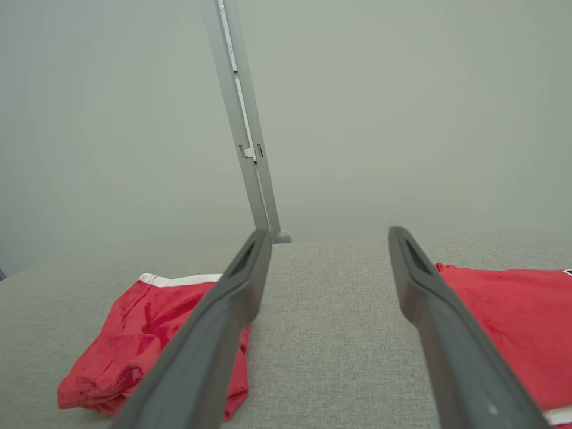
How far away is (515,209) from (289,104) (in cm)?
66.4

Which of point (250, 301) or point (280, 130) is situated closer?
point (250, 301)

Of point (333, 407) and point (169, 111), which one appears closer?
point (333, 407)

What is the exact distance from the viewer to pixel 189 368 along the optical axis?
0.063 meters

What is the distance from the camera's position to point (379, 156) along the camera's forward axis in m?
0.743

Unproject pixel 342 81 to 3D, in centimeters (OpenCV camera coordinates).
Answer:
(13.8, -32.0, 69.5)

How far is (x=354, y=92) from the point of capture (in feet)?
2.292

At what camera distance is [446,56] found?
2.059 ft

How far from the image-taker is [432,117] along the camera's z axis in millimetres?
681

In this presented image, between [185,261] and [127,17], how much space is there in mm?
639

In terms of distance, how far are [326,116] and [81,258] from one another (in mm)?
628

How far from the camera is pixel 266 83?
2.404ft

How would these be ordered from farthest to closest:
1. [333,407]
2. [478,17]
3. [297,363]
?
[478,17]
[297,363]
[333,407]

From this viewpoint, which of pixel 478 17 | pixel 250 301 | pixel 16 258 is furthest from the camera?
pixel 16 258

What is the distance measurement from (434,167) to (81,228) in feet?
3.602

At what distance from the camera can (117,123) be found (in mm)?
852

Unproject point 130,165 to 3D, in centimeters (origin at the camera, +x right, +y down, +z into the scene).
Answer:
(-44.3, -14.2, 89.5)

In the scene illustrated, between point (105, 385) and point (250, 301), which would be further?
point (105, 385)

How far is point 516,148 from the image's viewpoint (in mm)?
666

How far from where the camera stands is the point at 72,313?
42.8 centimetres

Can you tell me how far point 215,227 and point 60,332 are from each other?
1.788 feet

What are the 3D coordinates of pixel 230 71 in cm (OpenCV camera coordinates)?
(-13.3, -35.4, 74.0)

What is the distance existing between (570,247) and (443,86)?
45.0 cm
